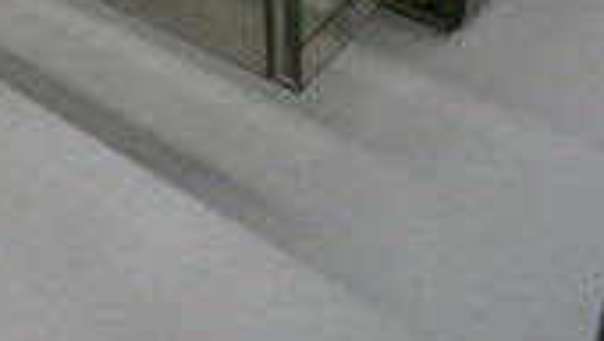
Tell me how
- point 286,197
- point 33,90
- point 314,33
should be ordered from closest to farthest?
point 314,33, point 286,197, point 33,90

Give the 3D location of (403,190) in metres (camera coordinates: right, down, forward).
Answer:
(0.022, 0.005, 0.183)

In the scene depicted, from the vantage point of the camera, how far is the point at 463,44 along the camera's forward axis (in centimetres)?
21.6

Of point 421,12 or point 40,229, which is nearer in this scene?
point 40,229

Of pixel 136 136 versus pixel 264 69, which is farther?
pixel 136 136

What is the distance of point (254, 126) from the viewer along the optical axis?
195mm

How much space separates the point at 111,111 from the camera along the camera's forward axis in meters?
0.196

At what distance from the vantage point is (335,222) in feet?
0.577

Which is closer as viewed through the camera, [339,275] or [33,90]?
[339,275]

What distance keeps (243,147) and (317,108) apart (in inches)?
0.88

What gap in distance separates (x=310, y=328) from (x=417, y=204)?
0.040 metres

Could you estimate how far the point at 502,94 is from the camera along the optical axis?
0.671 feet

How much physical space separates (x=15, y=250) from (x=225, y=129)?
0.060m

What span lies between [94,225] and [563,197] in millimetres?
103

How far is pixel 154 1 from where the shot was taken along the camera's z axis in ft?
0.536

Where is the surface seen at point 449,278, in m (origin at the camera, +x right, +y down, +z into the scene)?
(0.029, 0.023, 0.168)

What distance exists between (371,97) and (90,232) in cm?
7.8

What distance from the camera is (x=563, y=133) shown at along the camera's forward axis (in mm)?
196

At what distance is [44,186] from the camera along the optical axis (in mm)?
179

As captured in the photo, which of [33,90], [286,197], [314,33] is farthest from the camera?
[33,90]

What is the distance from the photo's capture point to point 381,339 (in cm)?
15.7

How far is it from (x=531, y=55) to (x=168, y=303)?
0.115 metres

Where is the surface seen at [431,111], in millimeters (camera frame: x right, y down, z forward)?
(30, -14, 200)
